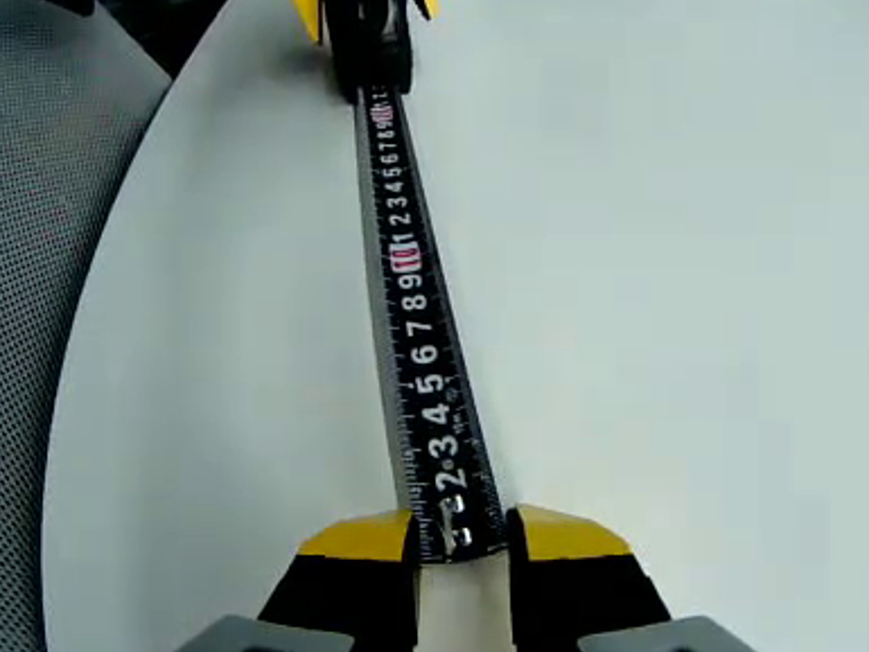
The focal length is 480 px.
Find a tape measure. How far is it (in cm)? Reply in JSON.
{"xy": [436, 438], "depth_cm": 12.8}
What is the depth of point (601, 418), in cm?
14.1
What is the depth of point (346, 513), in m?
0.128
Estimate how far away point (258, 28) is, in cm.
36.4
